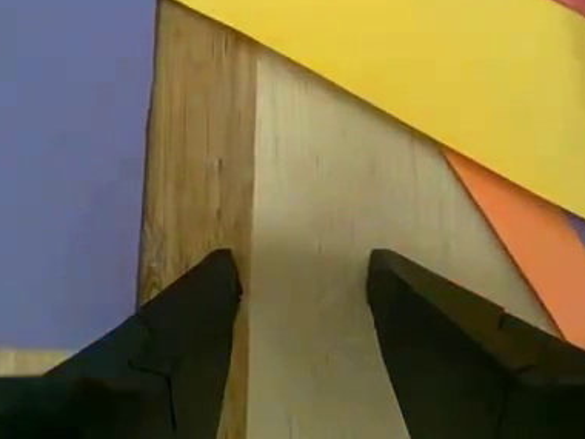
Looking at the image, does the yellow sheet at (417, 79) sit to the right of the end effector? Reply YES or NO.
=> YES
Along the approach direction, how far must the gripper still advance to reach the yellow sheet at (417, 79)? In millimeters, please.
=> Around 21 mm to go.
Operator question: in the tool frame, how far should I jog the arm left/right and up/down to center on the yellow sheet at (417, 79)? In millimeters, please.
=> It's 26 mm to the right and 39 mm up in the gripper's frame.
